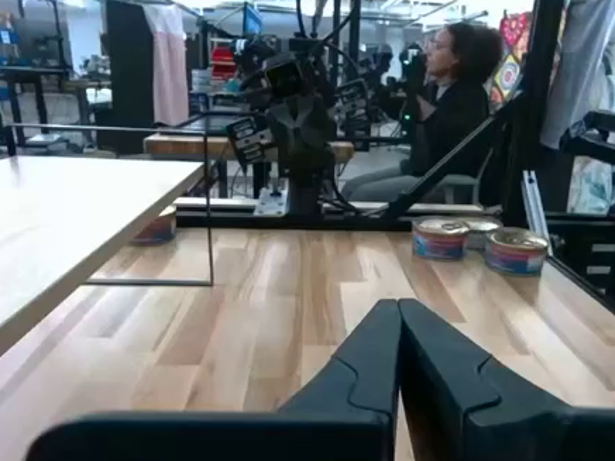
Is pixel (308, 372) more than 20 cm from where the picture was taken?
yes
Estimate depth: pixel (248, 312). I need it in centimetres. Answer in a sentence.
Pixel (248, 312) has a depth from the camera of 50.4 cm.
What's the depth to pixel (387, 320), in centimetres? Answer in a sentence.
The depth of pixel (387, 320) is 8.9 cm.
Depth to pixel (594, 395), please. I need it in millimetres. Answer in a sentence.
The camera sees pixel (594, 395) at a depth of 359 mm.
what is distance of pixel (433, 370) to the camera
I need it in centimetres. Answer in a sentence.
From the lens, pixel (433, 370) is about 7.0 cm away.
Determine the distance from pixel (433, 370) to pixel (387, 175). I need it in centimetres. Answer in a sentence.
A string stretched from pixel (433, 370) to pixel (387, 175) would measure 232.2 cm.
